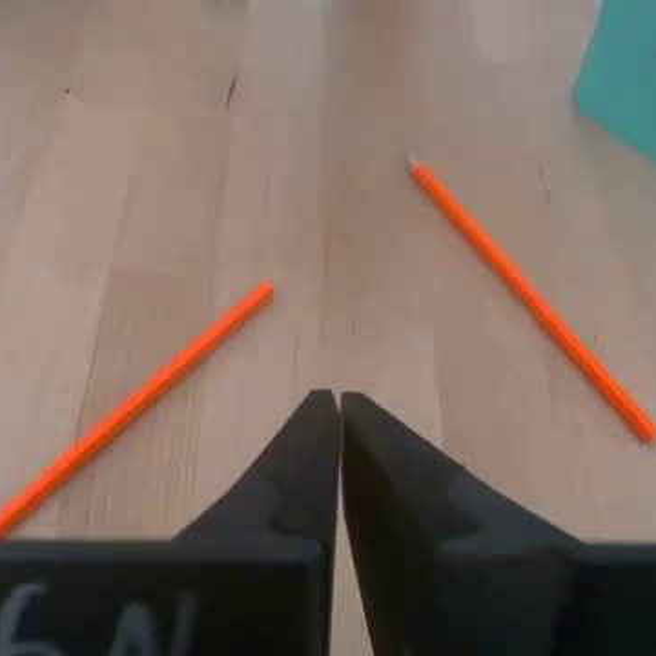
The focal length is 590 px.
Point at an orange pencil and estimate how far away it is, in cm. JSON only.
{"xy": [480, 239], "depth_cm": 27.4}
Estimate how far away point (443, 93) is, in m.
0.335
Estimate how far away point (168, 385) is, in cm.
23.4
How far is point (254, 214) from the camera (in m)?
0.284
